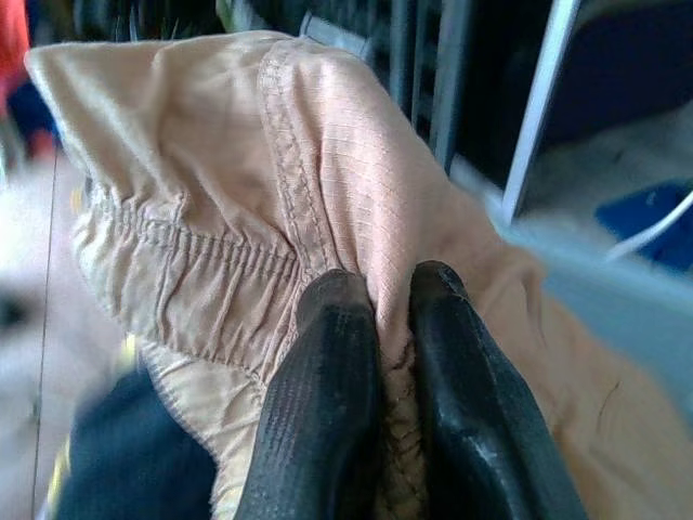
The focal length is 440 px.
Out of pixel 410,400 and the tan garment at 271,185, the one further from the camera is the tan garment at 271,185.
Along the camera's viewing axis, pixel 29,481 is eighty-one centimetres out.
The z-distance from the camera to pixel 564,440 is ten centimetres.
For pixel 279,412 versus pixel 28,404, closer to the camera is pixel 279,412.
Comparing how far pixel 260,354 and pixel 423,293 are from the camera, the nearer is pixel 423,293.
